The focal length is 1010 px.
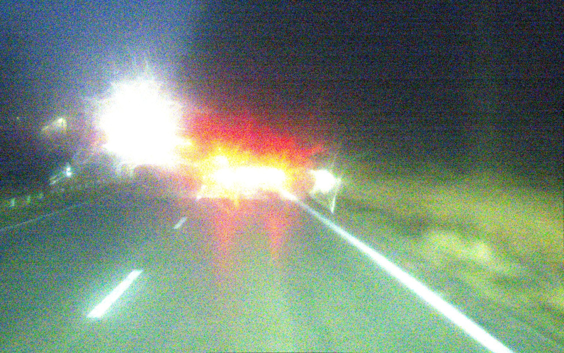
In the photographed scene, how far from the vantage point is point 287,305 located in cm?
1024

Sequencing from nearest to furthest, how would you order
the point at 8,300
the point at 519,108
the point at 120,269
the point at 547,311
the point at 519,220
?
the point at 547,311, the point at 8,300, the point at 120,269, the point at 519,220, the point at 519,108

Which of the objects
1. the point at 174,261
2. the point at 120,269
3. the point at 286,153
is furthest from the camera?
the point at 286,153

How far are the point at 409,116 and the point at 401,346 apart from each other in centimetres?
3564

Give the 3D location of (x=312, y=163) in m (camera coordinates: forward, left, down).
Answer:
(29.45, -0.94, -0.29)

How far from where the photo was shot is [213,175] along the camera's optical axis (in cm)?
2937

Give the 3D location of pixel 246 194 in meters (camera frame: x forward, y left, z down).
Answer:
(29.44, 0.99, 0.61)

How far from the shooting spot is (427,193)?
86.3 ft

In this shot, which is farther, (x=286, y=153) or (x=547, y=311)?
(x=286, y=153)

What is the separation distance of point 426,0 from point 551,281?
20181mm

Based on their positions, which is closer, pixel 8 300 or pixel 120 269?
pixel 8 300

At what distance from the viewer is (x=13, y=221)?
2239cm

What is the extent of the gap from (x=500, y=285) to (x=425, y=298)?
82 centimetres

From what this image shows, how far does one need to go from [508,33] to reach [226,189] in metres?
9.26

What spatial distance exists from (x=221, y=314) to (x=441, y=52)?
2657cm

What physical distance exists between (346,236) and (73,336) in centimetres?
1034

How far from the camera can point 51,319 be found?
30.6 feet

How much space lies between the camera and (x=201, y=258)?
15793mm

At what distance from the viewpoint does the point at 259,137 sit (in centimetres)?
2951

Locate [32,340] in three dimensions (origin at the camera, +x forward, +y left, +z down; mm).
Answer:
(8349, 2051, 1382)

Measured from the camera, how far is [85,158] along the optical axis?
1378 inches

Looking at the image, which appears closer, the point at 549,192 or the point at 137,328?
the point at 137,328

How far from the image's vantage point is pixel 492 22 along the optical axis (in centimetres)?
2412
